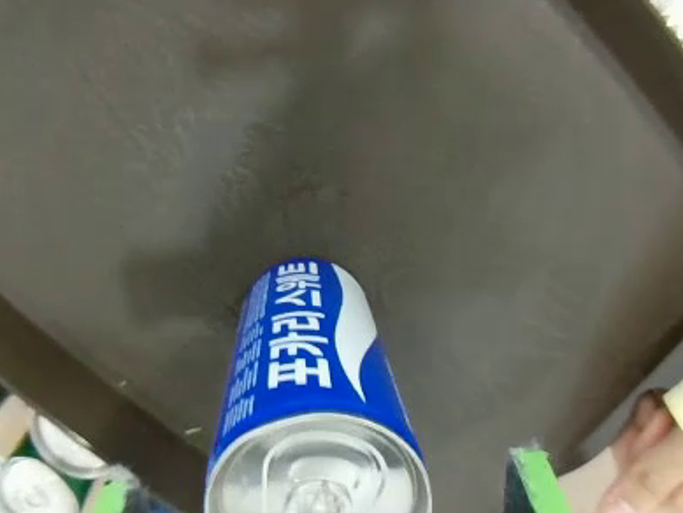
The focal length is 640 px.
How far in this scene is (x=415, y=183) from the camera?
0.262 m

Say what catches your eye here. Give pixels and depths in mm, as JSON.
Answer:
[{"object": "can", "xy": [315, 433], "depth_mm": 134}]

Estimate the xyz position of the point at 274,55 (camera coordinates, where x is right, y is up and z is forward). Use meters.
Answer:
(-0.027, 0.079, 0.242)

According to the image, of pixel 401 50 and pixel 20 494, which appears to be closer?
pixel 401 50

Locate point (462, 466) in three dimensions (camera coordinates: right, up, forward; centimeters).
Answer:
(6.1, -10.6, 30.5)

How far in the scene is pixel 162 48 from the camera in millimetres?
236

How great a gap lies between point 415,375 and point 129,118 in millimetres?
169

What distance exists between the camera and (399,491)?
0.458ft

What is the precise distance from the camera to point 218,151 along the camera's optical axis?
0.251m

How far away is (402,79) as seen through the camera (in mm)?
249

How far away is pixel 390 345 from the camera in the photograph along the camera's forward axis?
0.283m

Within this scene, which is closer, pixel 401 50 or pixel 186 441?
pixel 401 50

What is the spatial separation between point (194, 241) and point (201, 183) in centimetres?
2.5

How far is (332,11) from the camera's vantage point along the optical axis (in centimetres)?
23.9

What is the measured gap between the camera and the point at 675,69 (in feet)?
0.784

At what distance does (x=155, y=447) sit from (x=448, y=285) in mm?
151

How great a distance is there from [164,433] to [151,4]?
18.8 cm

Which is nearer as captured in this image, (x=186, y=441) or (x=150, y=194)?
(x=150, y=194)
